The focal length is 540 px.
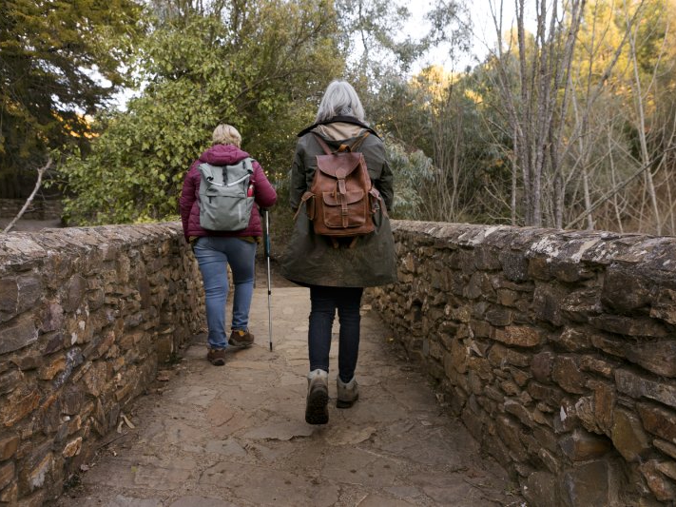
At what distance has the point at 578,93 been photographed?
894cm

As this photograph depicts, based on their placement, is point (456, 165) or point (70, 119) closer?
point (456, 165)

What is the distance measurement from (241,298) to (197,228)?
791 mm

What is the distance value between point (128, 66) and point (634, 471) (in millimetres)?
9227

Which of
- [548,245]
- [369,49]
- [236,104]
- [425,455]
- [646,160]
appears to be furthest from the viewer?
[369,49]

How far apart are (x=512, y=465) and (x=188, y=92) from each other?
313 inches

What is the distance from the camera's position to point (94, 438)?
2.77 m

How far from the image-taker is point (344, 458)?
9.21ft

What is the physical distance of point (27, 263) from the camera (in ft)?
6.85

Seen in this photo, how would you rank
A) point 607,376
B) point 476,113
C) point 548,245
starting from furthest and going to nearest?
point 476,113 → point 548,245 → point 607,376

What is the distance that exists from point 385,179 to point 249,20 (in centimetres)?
740

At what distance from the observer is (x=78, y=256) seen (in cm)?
259

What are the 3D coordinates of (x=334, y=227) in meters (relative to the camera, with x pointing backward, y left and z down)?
(-2.96, 0.02, -0.14)

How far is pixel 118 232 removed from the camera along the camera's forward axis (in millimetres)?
3425

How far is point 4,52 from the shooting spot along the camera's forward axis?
1128 cm

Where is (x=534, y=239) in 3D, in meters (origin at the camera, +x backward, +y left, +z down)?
(-2.39, -0.87, -0.06)

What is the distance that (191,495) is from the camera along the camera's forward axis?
2.44 m

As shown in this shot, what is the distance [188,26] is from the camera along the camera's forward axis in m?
8.86

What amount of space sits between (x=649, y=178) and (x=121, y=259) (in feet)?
20.6

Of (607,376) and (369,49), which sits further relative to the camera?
(369,49)

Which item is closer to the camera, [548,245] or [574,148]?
[548,245]

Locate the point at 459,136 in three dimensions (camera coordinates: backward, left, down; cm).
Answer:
(-1101, -248, -238)

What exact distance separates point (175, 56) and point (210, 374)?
6.39m
